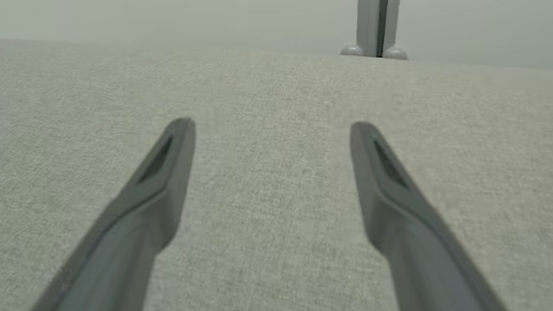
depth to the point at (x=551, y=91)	30 cm.
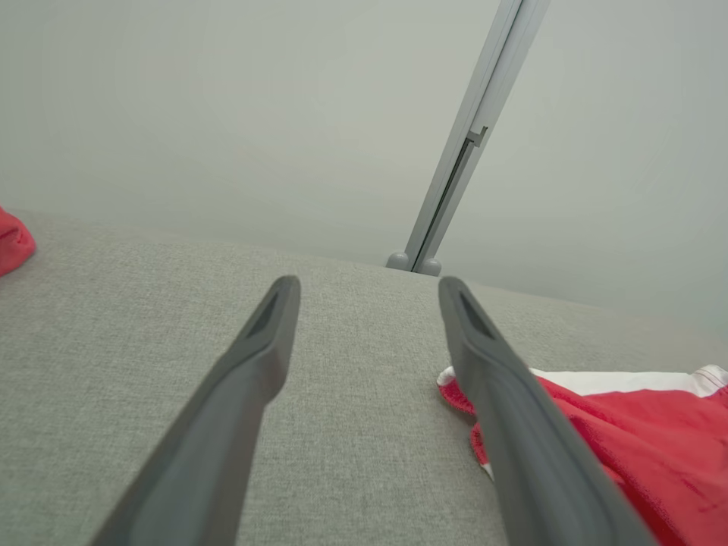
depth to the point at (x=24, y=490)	15 cm.
